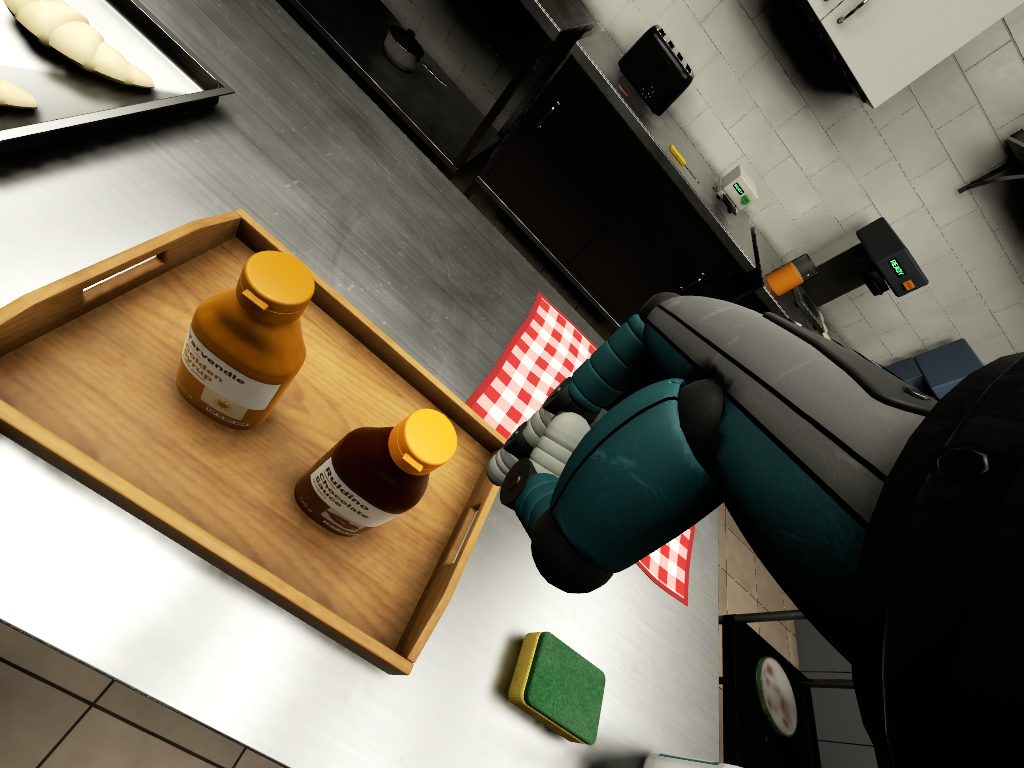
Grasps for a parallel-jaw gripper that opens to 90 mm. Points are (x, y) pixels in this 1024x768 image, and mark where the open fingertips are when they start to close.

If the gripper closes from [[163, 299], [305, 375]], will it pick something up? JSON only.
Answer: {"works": false, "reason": "slips"}

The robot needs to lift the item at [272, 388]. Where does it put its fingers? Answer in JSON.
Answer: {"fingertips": [[220, 267], [308, 345]]}

